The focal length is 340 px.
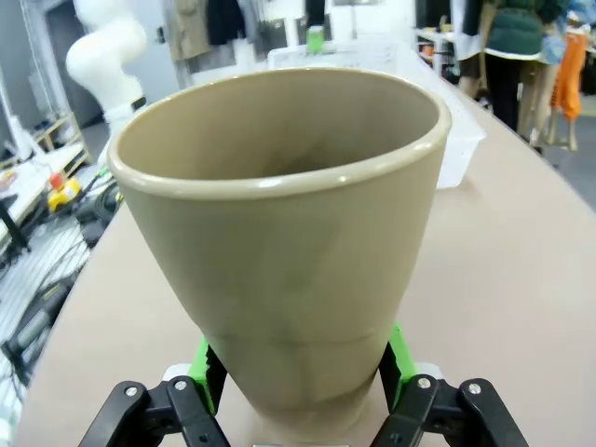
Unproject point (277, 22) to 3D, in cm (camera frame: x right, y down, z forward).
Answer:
(-24.1, -230.0, 312.6)

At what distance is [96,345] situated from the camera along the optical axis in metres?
0.248

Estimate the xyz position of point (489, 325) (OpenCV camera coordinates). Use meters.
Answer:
(0.139, 0.065, 0.216)

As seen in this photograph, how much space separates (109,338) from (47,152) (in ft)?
10.455

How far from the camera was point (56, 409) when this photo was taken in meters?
0.198

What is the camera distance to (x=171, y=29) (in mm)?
3010

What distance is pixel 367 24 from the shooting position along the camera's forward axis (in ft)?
10.306

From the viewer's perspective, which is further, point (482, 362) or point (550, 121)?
point (550, 121)

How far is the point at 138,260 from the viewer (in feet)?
1.076

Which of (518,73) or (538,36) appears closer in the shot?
(538,36)

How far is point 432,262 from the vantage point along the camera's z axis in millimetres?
272

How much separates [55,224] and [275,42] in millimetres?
3333

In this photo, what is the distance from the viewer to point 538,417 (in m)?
0.155

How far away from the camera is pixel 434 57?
243.2 centimetres

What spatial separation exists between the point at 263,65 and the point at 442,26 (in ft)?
6.549

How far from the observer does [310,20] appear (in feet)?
1.388

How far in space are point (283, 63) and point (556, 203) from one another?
419 millimetres

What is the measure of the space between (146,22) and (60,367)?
392.1 centimetres

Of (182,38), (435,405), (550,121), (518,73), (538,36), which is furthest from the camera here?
(182,38)

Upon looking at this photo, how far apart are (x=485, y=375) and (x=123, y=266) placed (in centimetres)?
34.3

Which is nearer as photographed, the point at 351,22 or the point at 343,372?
the point at 343,372

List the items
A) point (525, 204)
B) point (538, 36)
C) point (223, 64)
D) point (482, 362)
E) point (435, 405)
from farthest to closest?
point (223, 64)
point (538, 36)
point (525, 204)
point (482, 362)
point (435, 405)

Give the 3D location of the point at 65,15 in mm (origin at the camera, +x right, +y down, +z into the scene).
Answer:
(-3189, -3007, 3044)
